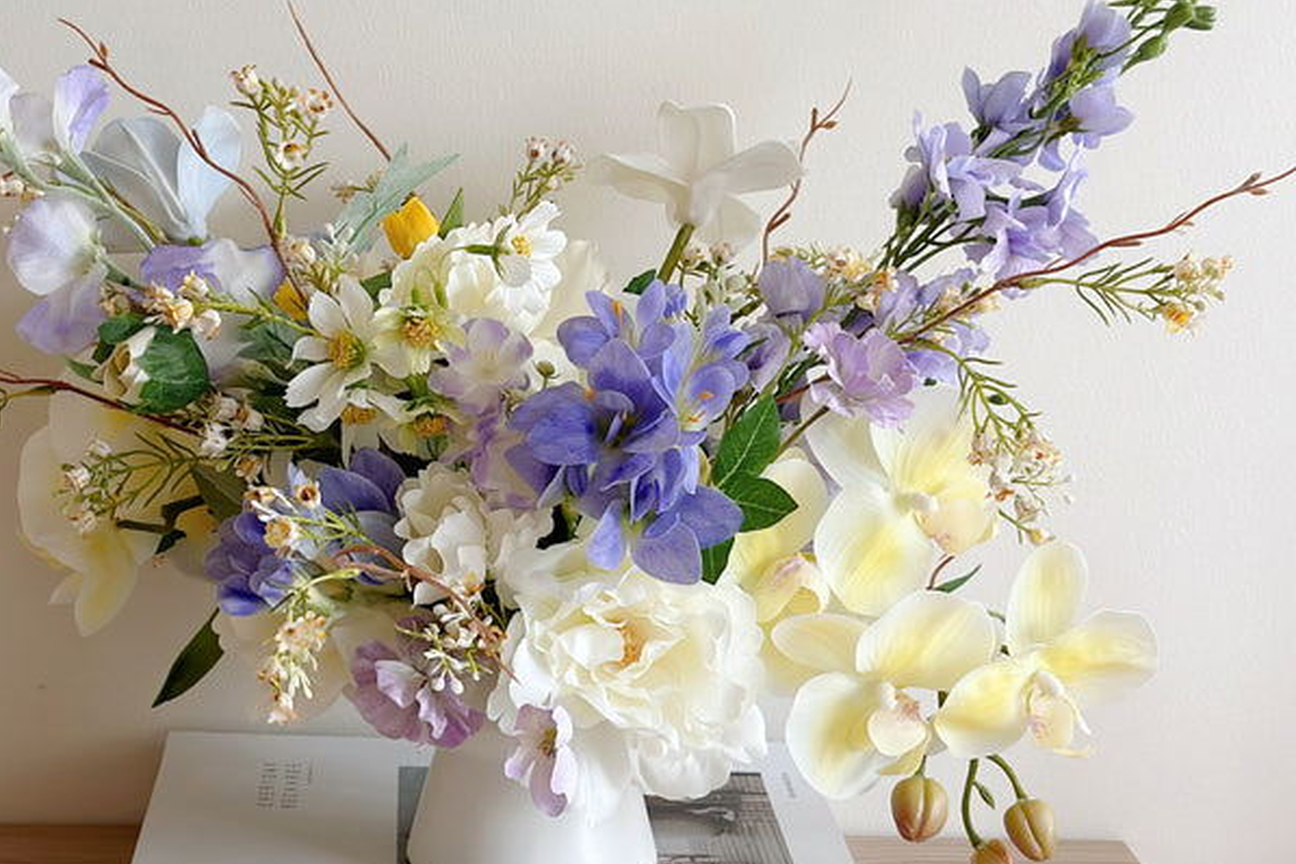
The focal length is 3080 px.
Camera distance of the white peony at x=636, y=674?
1.064 m.

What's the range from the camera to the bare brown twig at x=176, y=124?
1.236 m.

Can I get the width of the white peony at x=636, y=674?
0.104 m.

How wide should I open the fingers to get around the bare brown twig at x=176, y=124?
0.005 m.

